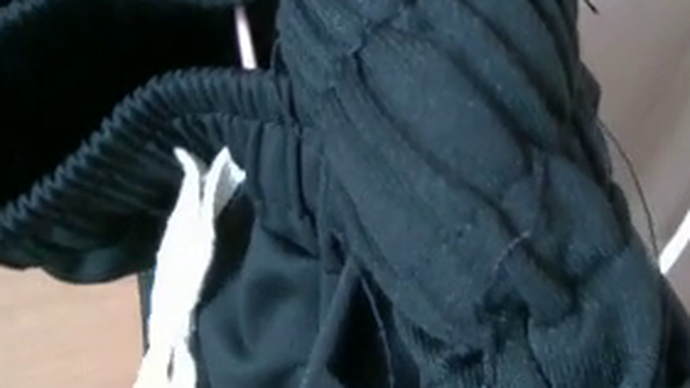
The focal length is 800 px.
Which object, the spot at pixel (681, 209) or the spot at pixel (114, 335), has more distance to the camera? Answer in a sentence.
As for the spot at pixel (681, 209) and the spot at pixel (114, 335), the farther away is the spot at pixel (114, 335).
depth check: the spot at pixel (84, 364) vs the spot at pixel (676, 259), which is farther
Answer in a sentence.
Comparing the spot at pixel (84, 364) with the spot at pixel (676, 259), the object at greater depth is the spot at pixel (84, 364).
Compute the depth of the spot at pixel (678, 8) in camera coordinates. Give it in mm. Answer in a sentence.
The distance between the lens and the spot at pixel (678, 8) is 831 mm.
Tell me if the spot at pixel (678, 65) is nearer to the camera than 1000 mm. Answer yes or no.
Yes.
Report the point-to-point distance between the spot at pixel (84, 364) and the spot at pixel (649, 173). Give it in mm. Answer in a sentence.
The segment joining the spot at pixel (84, 364) and the spot at pixel (649, 173) has a length of 957 mm.
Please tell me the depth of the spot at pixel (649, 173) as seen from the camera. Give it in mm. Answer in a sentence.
The range from the camera to the spot at pixel (649, 173) is 937 mm.
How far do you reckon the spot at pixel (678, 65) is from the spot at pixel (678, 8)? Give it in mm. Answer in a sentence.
As the crow flies, the spot at pixel (678, 65) to the spot at pixel (678, 8) is 64 mm.
